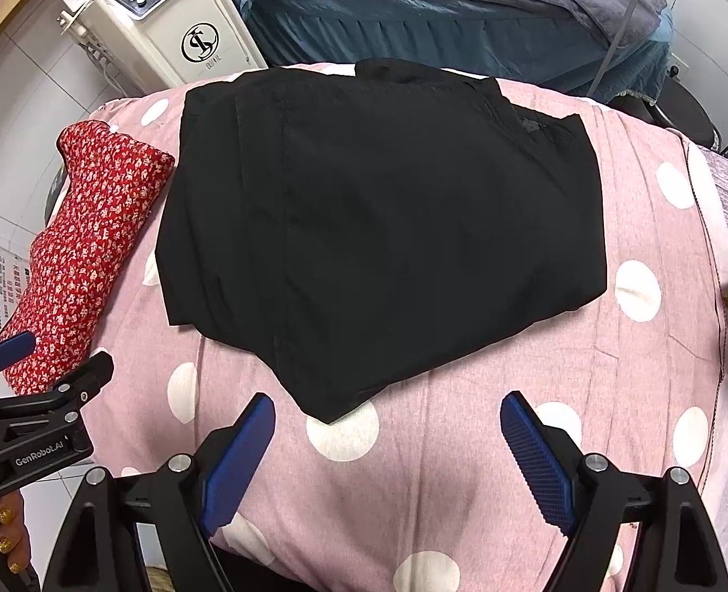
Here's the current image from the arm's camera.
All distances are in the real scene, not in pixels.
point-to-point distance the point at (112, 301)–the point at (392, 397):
413mm
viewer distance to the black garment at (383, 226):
237mm
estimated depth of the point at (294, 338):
245mm
